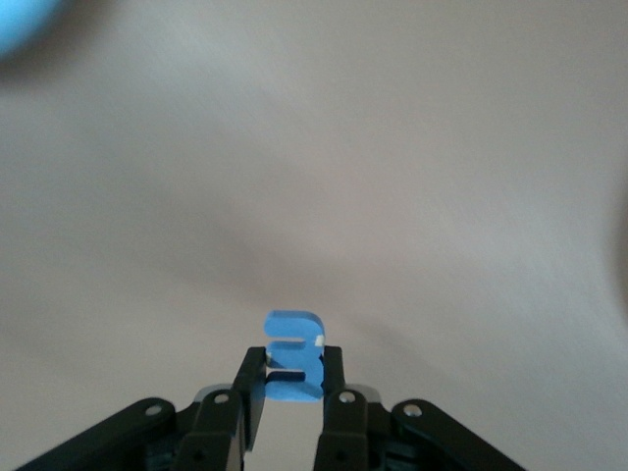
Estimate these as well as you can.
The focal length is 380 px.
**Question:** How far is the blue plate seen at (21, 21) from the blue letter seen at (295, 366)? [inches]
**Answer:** Somewhere around 9.1 in.

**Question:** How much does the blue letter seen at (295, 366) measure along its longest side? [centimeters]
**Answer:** About 3.6 cm.

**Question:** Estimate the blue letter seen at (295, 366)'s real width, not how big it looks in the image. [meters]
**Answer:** Just about 0.021 m.

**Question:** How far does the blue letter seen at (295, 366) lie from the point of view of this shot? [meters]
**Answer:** Maybe 0.146 m.

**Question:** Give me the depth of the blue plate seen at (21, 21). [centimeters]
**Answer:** It's 20.4 cm away.

